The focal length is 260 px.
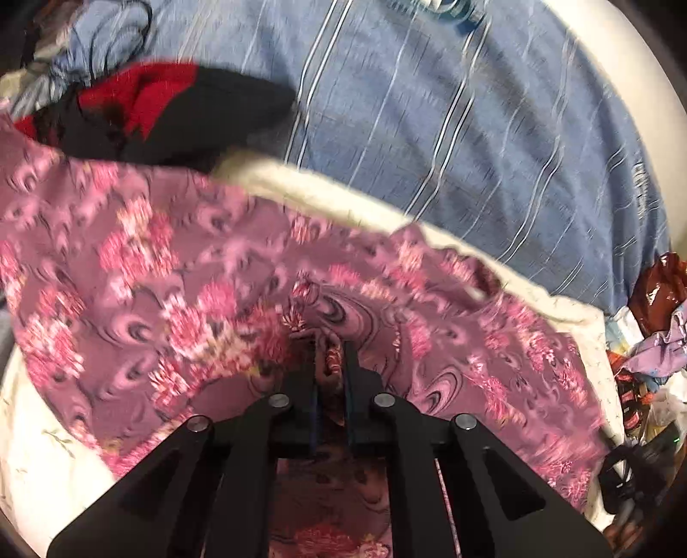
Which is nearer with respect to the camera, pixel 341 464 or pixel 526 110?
pixel 341 464

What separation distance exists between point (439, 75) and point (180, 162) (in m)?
0.253

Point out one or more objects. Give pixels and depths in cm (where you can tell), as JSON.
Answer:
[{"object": "cream quilt", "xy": [51, 455]}, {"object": "blue striped bed cover", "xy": [451, 120], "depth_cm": 21.6}]

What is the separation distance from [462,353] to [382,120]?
0.218 metres

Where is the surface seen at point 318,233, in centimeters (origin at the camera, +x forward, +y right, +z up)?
(19.4, -1.2, 3.6)

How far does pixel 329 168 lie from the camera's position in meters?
0.247

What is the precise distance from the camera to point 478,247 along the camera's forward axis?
291 mm

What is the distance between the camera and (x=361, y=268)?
0.188 m

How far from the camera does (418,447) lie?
0.055 meters

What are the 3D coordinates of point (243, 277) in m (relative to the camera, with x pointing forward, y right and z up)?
(0.143, -0.051, 0.002)

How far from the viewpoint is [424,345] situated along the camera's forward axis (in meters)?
0.159

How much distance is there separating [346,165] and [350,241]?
0.093 metres

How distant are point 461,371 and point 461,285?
9.0cm

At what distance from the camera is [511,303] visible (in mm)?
235

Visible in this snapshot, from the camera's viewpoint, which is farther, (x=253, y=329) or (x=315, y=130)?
(x=315, y=130)

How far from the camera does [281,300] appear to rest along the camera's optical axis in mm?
141

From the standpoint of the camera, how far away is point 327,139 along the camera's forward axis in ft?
0.756

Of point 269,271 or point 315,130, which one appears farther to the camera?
point 315,130
